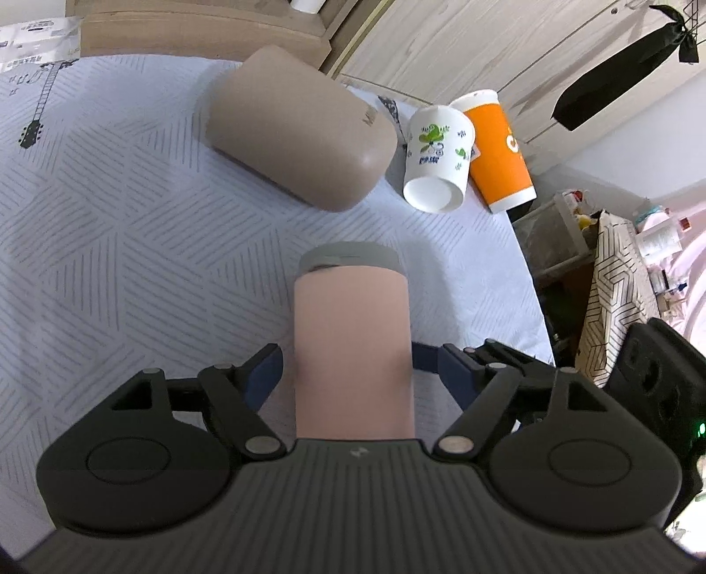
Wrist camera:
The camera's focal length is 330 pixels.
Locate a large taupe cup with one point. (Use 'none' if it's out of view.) column 300, row 133
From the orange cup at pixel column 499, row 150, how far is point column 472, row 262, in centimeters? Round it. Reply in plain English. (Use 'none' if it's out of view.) 13 cm or so.
